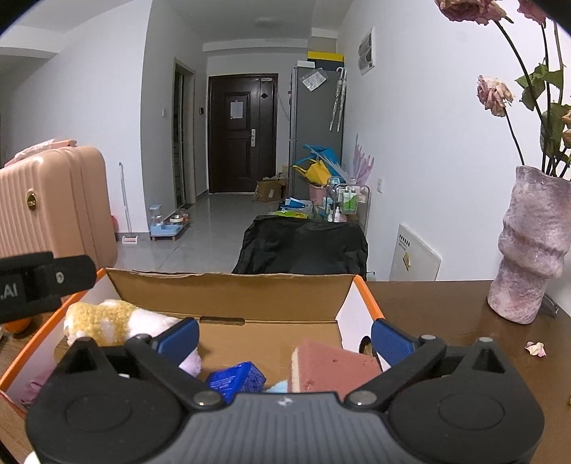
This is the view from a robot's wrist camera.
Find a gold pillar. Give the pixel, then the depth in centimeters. This photo doesn't show any gold pillar.
Range to point (402, 91) (centimeters)? about 110.7 cm
Give the pixel coordinates of an open cardboard box. (228, 296)
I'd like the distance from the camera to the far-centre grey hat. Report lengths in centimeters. I'd need a view that shows the far-centre grey hat, and this one doesn't.
Locate the brown table and estimate the distance from the camera (centimeters). (446, 314), 33.5 cm
Is it the case that the blue tissue pack lies farther from the camera than point (162, 320)? no
Give the pixel coordinates of the pink sponge. (332, 368)
How far does point (484, 114) lie from the point of view of this shot (centimeters)? about 56.1 cm
